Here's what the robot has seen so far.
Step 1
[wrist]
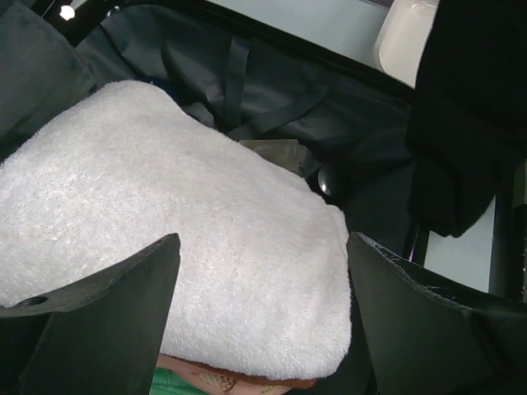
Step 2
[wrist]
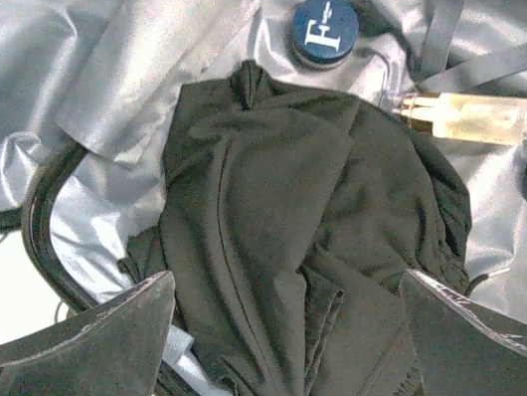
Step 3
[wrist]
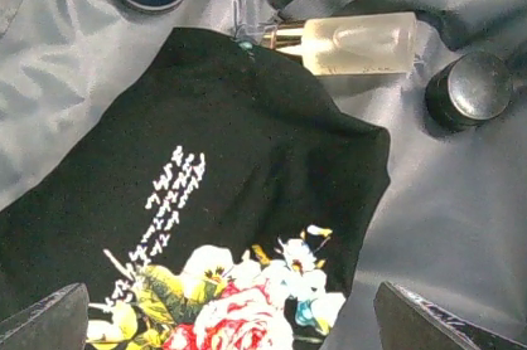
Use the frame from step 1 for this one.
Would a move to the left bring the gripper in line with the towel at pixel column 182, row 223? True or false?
True.
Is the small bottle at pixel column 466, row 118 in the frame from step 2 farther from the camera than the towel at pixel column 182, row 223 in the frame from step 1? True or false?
True.
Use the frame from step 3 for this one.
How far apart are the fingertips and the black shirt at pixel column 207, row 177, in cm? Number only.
18.1
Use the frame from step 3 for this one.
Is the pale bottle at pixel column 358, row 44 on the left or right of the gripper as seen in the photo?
right
